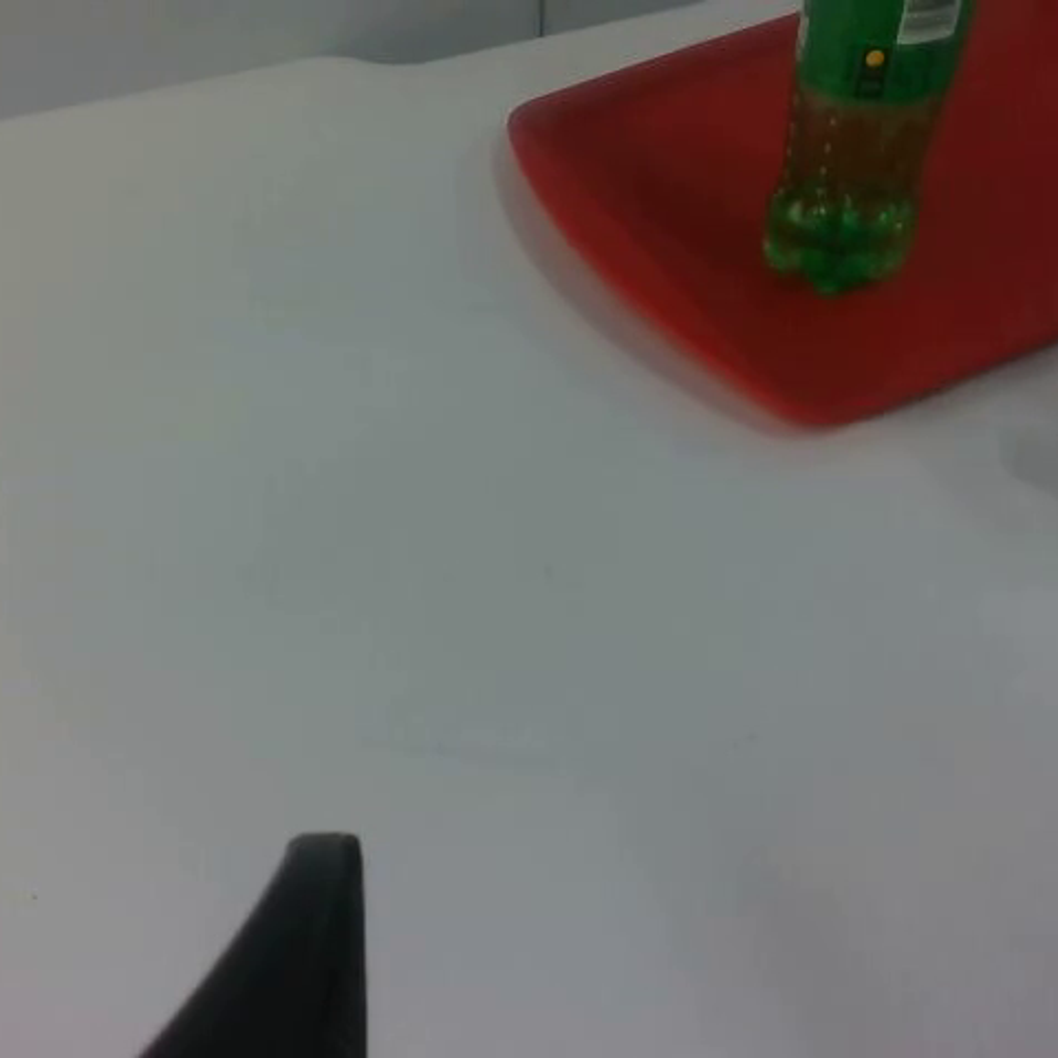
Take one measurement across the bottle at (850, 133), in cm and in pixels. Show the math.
True size ≈ 5.3 cm
Endpoints: (792, 119), (924, 152)
Size in pixels = √((924 - 792)² + (152 - 119)²) = 136 px
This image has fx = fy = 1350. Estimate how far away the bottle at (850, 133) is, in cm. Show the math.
Distance from the camera = focal length × true size / size in pixels = 1350 × 5.3 / 136 = 52.6 cm
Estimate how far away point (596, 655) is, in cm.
47.4
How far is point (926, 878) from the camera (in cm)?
41.5
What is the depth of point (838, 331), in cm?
56.8
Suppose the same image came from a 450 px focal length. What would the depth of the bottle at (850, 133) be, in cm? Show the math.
Distance from the camera = focal length × true size / size in pixels = 450 × 5.3 / 136 = 17.5 cm
